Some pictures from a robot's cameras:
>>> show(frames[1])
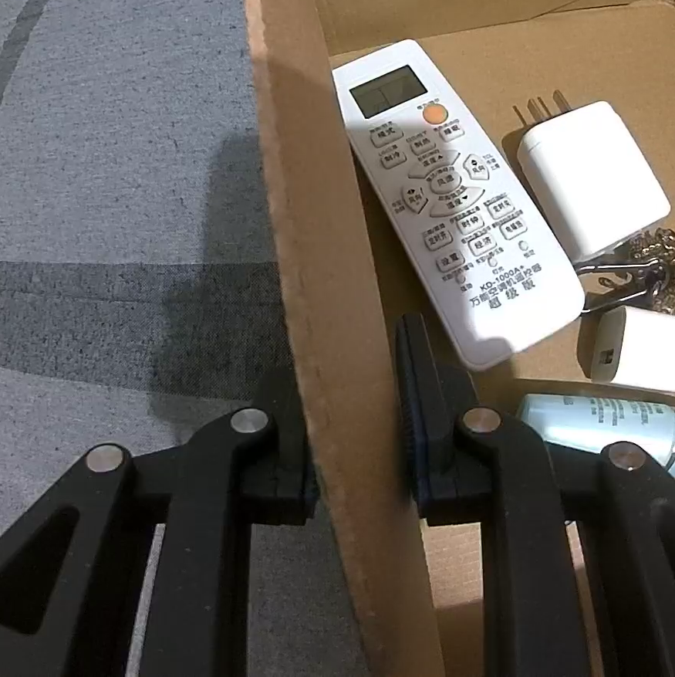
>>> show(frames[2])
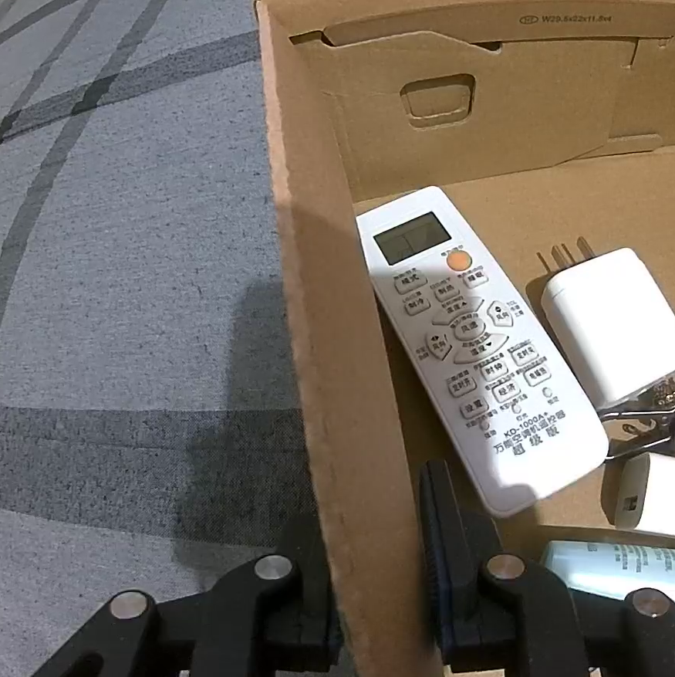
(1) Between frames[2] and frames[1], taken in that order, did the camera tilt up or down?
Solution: down
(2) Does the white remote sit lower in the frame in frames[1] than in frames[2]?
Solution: no
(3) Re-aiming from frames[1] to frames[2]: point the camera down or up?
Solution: up
